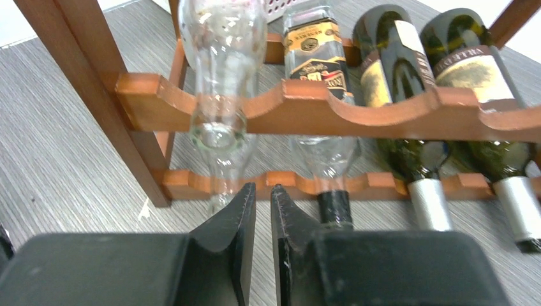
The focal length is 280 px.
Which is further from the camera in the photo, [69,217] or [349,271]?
[69,217]

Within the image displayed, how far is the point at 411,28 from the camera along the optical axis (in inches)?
12.36

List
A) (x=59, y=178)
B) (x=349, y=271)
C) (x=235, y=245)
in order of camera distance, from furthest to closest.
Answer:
(x=59, y=178), (x=235, y=245), (x=349, y=271)

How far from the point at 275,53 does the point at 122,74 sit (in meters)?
0.254

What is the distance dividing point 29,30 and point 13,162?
0.221 metres

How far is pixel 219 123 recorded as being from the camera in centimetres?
14.5

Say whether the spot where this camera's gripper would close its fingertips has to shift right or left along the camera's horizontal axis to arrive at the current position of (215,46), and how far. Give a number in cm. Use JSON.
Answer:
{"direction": "left", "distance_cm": 2.6}

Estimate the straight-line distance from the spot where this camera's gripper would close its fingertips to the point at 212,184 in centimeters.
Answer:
10.5

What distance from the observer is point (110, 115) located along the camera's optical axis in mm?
151

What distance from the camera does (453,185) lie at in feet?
0.886

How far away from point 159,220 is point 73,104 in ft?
0.620

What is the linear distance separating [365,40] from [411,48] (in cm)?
5.5

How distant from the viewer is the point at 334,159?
0.837 feet

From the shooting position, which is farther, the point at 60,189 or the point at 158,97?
the point at 60,189

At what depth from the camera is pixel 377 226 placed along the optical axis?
0.278 m

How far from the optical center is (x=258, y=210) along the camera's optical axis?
27.5 centimetres

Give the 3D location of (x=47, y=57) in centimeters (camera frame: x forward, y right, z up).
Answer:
(36.1, -29.1, 13.1)

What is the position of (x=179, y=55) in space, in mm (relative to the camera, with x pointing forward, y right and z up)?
(320, -102, 118)

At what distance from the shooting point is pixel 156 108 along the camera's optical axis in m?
0.157

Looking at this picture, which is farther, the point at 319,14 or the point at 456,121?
the point at 319,14

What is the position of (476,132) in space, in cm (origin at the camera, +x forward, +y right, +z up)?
(18.7, 14.4, 1.6)

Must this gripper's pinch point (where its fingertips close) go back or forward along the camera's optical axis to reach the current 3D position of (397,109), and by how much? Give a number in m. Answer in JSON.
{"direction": "forward", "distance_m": 0.029}

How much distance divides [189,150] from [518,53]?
0.559 meters

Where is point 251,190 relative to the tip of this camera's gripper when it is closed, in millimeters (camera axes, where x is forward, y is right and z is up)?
(-15, -5, 1)

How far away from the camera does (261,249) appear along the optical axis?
25.7 centimetres

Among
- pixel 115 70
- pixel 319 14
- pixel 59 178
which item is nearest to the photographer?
pixel 115 70

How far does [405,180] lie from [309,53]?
0.162 m
